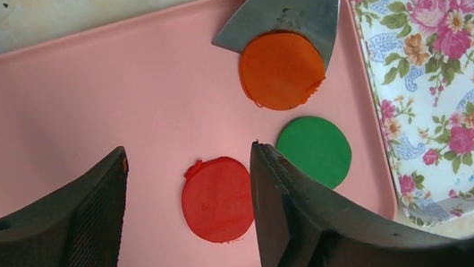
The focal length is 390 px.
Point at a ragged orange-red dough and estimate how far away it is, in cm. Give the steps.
Position in the image: (281, 68)
Endpoints: (251, 99), (308, 41)
Apparent size = sqrt((308 - 251)^2 + (99 - 41)^2) = 81 px
True size: about 5.9 cm
Depth = focal length * true size / apparent size = 390 * 5.9 / 81 = 28.4 cm
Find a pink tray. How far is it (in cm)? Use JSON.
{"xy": [131, 85], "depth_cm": 28.8}
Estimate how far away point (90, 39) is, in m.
0.281
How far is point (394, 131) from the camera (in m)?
0.310
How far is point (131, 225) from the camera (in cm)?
29.5
